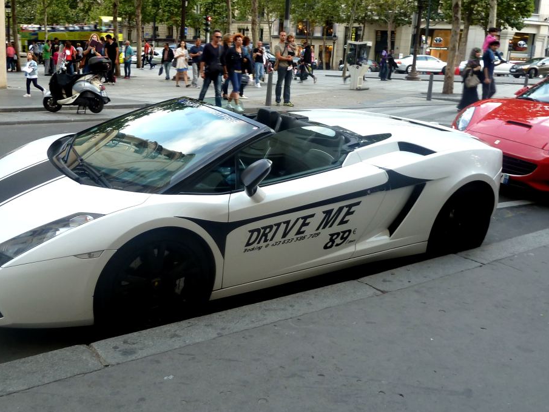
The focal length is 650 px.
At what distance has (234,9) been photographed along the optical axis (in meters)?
69.4

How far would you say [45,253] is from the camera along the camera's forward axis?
10.4 ft

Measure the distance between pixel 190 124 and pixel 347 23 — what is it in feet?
201

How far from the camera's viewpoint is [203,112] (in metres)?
4.48

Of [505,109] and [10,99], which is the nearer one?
[505,109]

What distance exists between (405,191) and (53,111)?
37.8ft

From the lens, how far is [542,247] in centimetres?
549

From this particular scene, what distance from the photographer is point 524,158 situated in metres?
7.08

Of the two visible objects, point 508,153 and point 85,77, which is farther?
point 85,77

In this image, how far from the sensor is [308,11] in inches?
2370

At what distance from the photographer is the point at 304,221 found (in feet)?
13.4

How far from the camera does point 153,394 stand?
2931 mm

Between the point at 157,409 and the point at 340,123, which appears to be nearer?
the point at 157,409

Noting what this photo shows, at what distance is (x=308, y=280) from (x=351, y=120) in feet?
4.53

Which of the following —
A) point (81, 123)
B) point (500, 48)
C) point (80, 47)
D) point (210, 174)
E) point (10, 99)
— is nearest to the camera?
point (210, 174)

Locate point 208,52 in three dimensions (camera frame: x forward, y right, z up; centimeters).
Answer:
(1474, -151, 353)

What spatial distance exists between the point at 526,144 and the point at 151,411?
571cm

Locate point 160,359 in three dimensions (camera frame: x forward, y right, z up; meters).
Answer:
(3.24, -0.57, -0.77)

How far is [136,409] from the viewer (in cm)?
281

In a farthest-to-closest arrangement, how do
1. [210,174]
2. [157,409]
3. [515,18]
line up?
[515,18] → [210,174] → [157,409]

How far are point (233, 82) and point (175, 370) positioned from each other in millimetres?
12769

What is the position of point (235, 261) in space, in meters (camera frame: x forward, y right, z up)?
(3.84, -0.24, -0.33)

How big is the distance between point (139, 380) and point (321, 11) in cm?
5931
